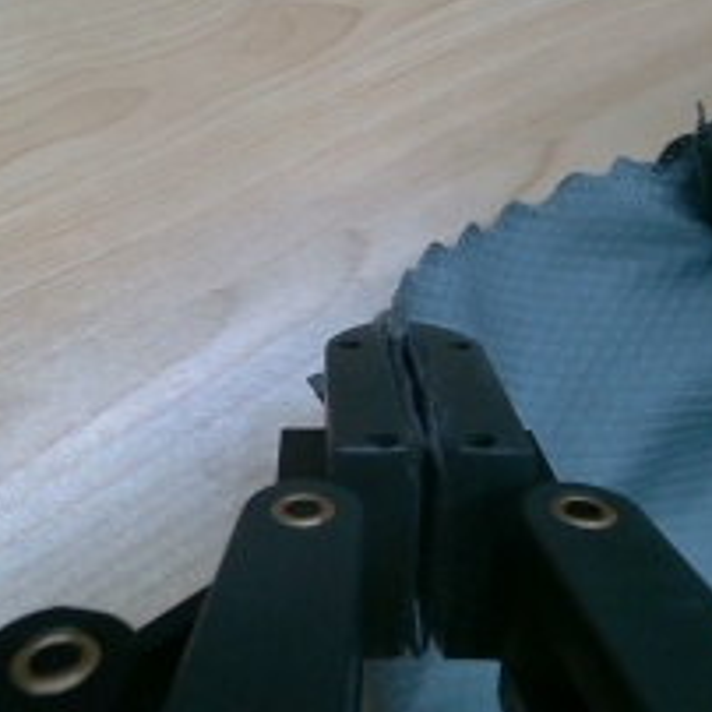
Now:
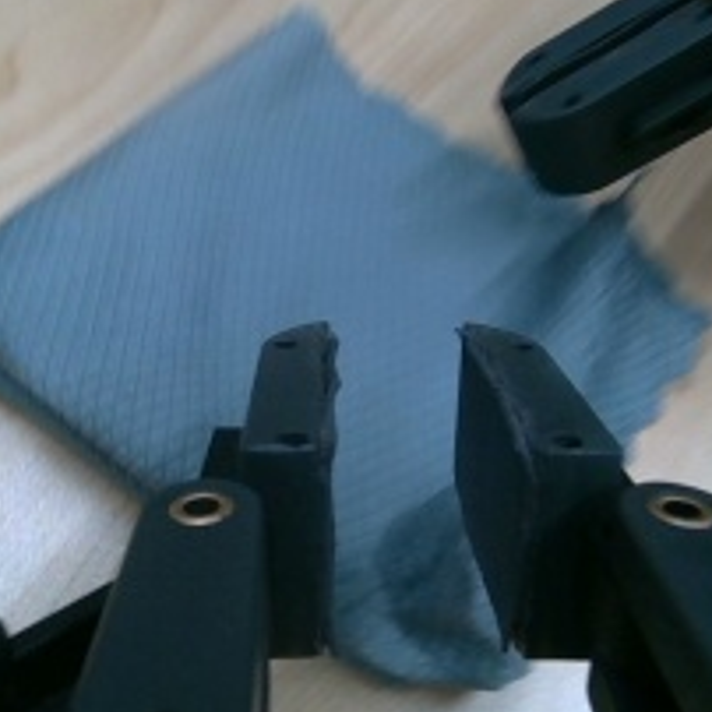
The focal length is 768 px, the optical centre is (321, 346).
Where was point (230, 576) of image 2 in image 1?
on the gripper
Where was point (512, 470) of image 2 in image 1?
on the gripper
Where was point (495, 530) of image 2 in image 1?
on the gripper
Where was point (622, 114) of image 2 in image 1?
moved
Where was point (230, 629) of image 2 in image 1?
on the gripper
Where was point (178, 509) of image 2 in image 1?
on the gripper
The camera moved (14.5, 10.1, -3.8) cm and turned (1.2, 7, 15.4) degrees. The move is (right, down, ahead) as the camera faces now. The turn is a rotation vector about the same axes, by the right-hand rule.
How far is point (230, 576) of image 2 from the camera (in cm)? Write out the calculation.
In image 1: it moves with the camera, so can't triangulate
Depth by eye ≈ 6.2 cm
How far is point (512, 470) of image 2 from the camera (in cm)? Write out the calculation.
In image 1: it moves with the camera, so can't triangulate
Depth by eye ≈ 8.0 cm
